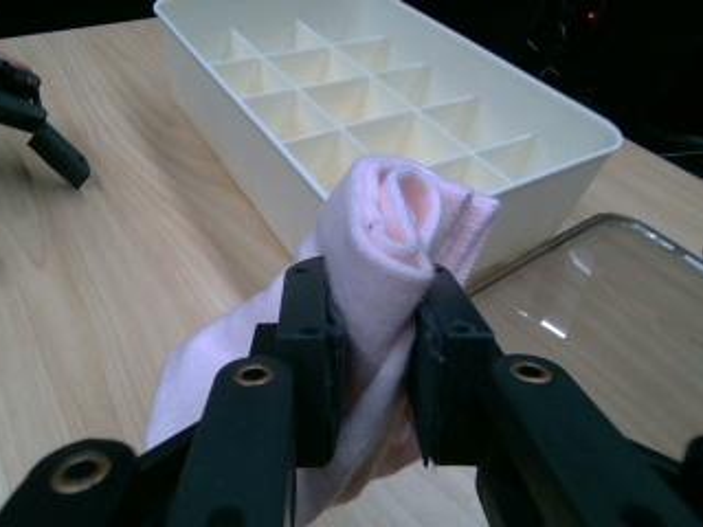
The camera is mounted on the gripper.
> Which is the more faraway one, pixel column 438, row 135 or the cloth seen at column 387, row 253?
pixel column 438, row 135
